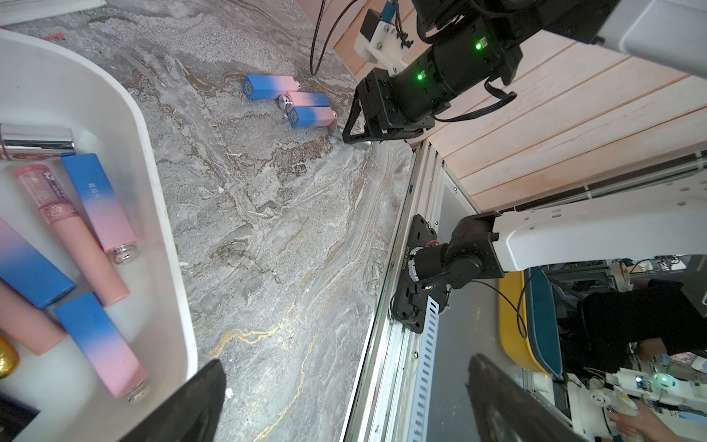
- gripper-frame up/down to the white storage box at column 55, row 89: Up by 9.0 centimetres.
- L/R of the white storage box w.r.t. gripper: Left.
